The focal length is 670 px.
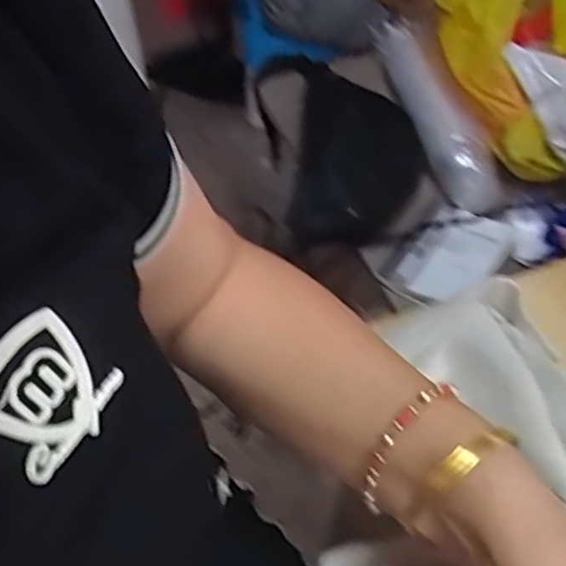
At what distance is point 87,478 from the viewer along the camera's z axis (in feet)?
1.660

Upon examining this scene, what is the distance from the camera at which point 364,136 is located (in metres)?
0.707

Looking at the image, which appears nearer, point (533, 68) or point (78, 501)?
point (78, 501)

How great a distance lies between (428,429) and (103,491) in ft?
1.054

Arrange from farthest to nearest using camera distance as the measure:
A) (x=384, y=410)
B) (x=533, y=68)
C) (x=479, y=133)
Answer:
(x=479, y=133) → (x=533, y=68) → (x=384, y=410)

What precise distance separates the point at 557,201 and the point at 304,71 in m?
0.373

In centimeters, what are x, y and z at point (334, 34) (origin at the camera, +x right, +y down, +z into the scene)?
(10.9, -51.4, 139.3)

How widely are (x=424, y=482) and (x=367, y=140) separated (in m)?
0.494

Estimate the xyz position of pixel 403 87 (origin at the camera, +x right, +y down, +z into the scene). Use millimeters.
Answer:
(158, -254, 866)

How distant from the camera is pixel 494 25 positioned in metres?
0.681

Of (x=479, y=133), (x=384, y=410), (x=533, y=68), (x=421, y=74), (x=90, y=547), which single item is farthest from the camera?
(x=421, y=74)

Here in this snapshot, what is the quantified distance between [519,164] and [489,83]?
9.6cm

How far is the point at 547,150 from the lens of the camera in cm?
71.6

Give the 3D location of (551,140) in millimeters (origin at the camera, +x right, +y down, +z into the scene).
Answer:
(292, -154, 709)

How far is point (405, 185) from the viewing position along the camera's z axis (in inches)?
26.00

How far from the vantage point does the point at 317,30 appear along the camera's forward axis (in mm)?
1396

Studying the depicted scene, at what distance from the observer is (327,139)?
73.2cm

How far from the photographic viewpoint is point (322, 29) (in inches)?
54.90

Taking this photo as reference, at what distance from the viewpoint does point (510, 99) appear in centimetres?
68.9

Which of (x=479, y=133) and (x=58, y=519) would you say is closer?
(x=58, y=519)

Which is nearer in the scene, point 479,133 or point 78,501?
point 78,501

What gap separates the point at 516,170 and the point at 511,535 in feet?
1.894

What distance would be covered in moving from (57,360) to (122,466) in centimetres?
34.9
